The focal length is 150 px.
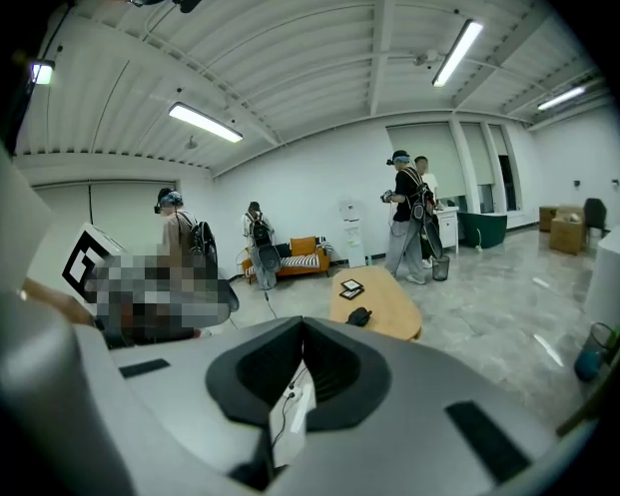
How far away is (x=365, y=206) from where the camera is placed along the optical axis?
8.503 ft

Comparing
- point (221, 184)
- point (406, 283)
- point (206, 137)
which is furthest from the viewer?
point (221, 184)

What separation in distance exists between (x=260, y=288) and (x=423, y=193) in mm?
2722

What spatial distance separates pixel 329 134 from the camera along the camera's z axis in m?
2.431

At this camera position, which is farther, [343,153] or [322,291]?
[343,153]

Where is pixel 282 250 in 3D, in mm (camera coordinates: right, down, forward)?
(-567, 61, 3019)

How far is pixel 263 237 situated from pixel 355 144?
2342 millimetres

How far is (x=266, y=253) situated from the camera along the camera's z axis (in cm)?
229.2

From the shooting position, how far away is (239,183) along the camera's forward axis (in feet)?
9.922

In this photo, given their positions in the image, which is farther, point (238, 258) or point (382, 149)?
point (238, 258)

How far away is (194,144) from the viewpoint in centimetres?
151.2

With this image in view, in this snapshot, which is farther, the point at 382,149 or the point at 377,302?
the point at 382,149

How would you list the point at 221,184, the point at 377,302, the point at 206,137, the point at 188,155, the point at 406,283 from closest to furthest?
the point at 377,302, the point at 406,283, the point at 206,137, the point at 188,155, the point at 221,184

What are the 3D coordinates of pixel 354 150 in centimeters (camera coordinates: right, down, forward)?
(82.4, -178.5, 241.6)

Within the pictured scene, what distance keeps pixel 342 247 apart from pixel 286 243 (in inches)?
44.76

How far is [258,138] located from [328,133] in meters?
1.354

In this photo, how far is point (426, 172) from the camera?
1907mm

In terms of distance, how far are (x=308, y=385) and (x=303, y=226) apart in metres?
2.504

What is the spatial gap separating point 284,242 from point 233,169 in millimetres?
2085

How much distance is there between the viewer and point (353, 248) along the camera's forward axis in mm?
2523

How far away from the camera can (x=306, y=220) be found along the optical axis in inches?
112.95

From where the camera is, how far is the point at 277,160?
9.008 feet

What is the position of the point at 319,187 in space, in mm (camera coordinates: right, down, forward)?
(187, -1135, 2690)
